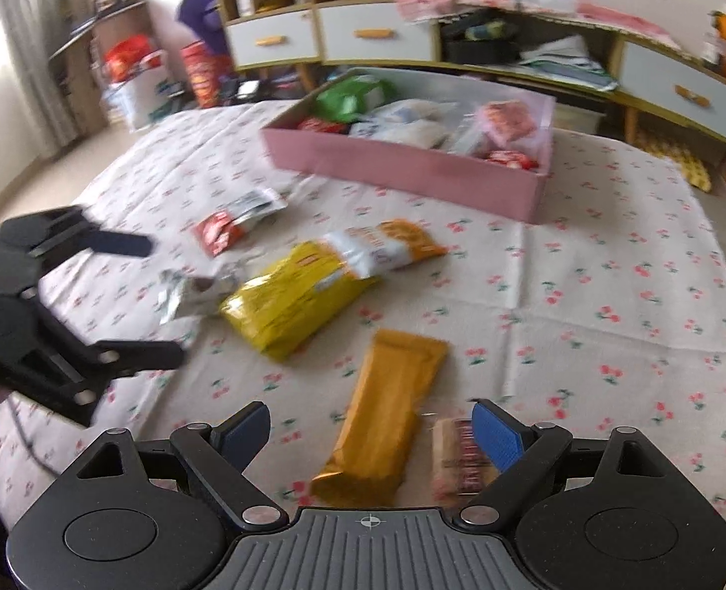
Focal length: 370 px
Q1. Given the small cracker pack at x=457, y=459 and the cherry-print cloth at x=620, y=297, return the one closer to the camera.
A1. small cracker pack

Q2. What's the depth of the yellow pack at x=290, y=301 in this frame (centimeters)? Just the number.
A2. 21.4

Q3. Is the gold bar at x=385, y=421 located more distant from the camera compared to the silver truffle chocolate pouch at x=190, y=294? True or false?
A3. False

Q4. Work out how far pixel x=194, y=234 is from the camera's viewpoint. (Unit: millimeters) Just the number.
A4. 297

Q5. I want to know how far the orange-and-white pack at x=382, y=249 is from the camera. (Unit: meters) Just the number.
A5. 0.235

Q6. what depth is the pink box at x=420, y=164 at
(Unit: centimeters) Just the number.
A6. 27.4

